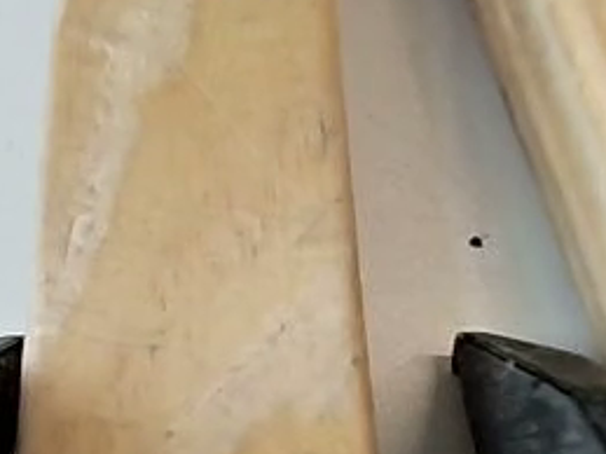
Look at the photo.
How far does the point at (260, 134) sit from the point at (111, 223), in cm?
2.1
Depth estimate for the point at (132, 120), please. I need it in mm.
89
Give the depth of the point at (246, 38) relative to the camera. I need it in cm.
9.4
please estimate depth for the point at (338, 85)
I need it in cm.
9.1
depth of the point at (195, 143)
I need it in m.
0.087
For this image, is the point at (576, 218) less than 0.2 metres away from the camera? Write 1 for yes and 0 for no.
1
